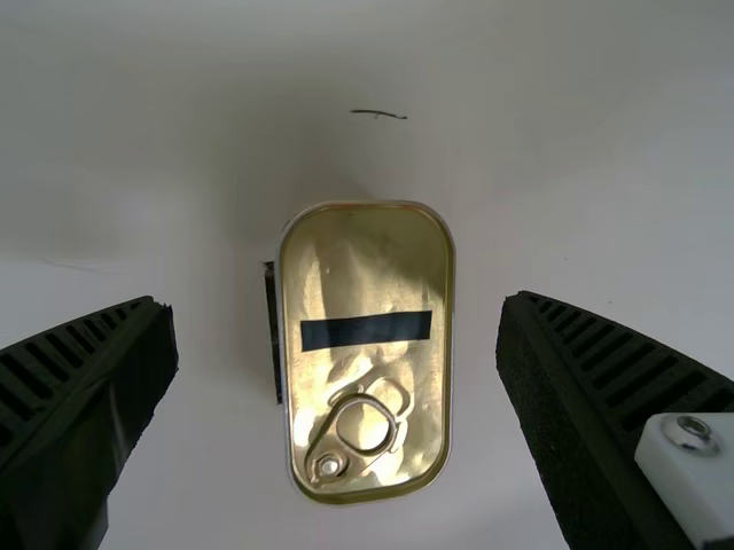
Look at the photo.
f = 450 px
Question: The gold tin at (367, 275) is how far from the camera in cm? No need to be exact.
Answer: approximately 14 centimeters

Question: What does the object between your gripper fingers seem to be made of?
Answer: It seems to be made of shiny metal.

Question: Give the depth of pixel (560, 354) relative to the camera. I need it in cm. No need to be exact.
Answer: approximately 9 centimeters

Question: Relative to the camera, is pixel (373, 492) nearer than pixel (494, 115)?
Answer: yes

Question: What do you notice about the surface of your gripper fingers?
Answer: They are black with a row of parallel ridges and slots.

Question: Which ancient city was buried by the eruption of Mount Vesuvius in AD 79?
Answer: Pompeii

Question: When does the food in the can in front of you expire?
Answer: I can't tell from the photo.

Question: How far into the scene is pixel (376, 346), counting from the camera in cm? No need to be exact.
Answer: approximately 14 centimeters

